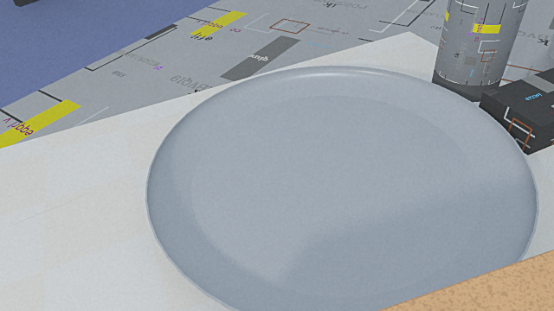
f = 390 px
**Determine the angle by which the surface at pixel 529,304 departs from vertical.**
90°

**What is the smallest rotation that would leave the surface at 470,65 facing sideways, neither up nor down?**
0°

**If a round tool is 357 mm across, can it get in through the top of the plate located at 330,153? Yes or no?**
no

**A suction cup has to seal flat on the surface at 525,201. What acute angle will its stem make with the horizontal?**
51°

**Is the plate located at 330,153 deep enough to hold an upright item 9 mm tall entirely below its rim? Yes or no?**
yes

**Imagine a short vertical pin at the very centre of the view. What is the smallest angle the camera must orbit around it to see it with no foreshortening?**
41°

